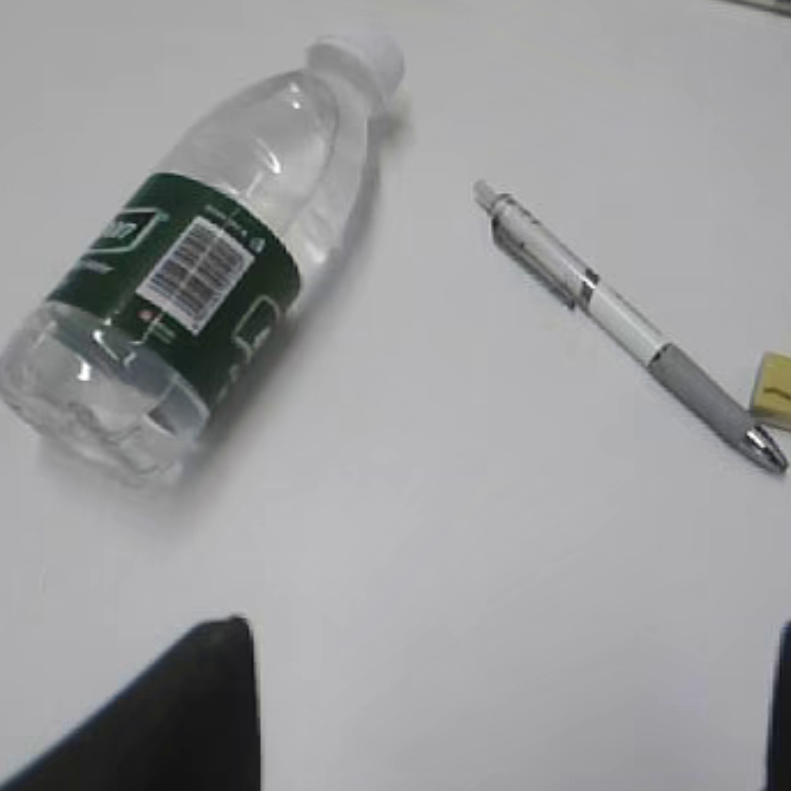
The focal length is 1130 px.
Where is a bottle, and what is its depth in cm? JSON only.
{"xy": [222, 245], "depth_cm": 33.4}
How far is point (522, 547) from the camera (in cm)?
35.1
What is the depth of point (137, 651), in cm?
33.4
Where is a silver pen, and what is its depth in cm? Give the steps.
Location: (520, 234)
Edges: (476, 196), (788, 466)
Span in the image = √((788 - 476)² + (466 - 196)²) = 413 px
Actual span ≈ 14.6 cm
Distance from the camera = focal length · actual span / span in the image = 1130 · 14.6 / 413 = 39.9 cm
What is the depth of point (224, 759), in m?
0.106
